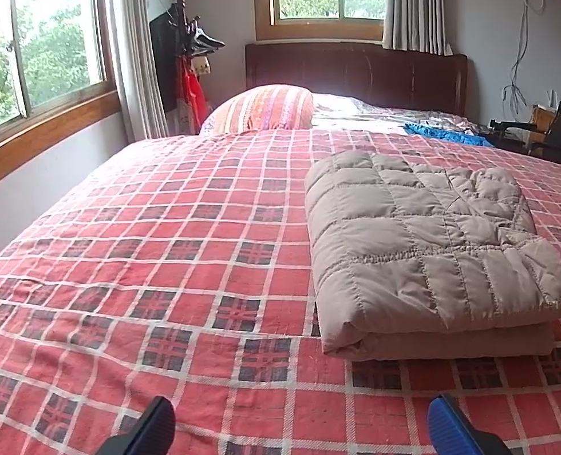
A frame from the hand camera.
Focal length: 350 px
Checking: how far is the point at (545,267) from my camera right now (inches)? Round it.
10
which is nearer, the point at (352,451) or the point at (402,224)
point at (352,451)
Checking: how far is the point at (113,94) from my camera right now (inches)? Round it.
75
